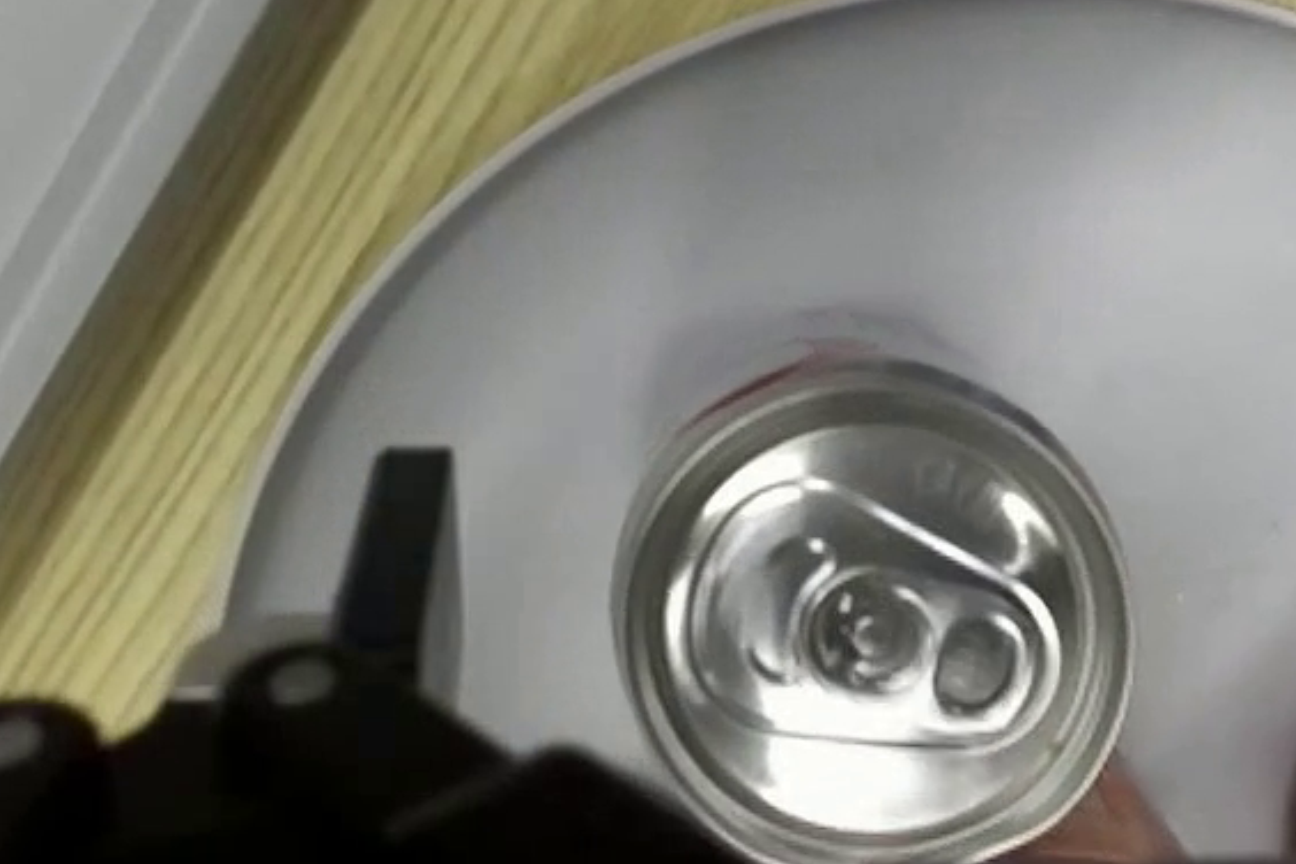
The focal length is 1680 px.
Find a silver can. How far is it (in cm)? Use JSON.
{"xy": [869, 603], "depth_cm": 18.0}
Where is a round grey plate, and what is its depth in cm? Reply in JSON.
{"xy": [1248, 251], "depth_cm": 27.3}
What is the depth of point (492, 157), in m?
0.283
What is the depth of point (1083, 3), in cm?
26.4
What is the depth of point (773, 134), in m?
0.272
